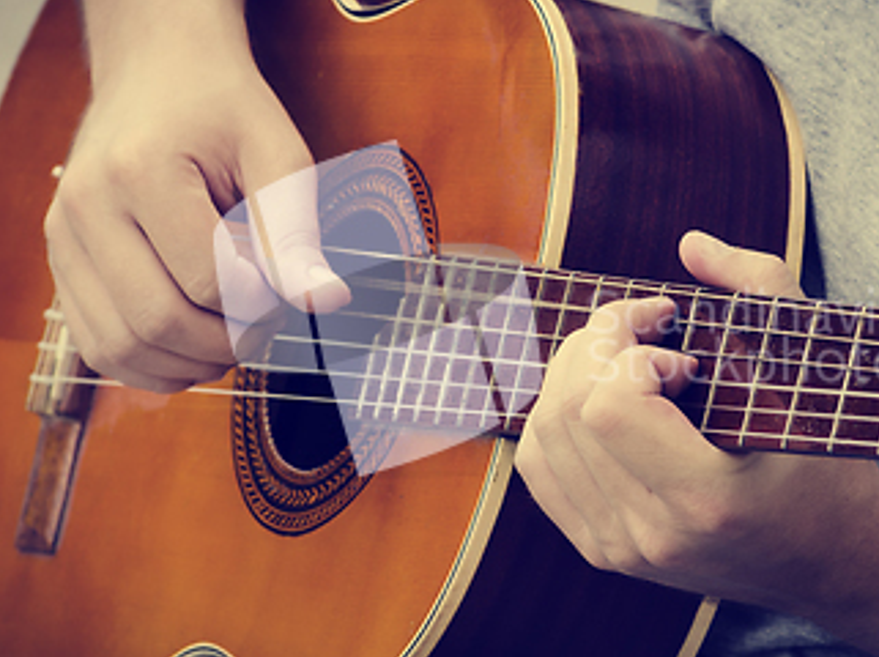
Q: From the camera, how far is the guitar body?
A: 48.3 centimetres.
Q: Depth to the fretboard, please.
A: 35.3 centimetres.
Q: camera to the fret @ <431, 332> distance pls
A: 40.5 centimetres.
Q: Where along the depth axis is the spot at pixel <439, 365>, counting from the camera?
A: 40.0 centimetres.
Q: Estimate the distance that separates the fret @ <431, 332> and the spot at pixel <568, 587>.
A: 10.5 centimetres.
